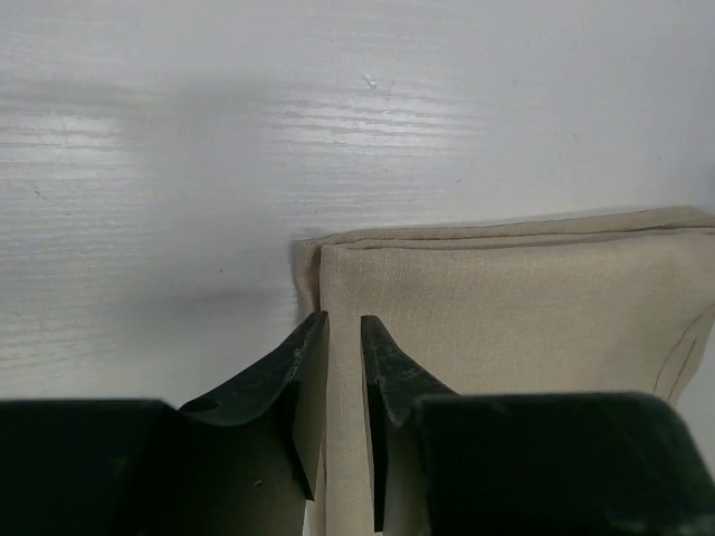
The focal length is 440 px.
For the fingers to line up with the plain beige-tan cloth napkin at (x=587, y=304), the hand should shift 13.0 cm right.
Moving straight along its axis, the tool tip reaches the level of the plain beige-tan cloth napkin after 5.5 cm.
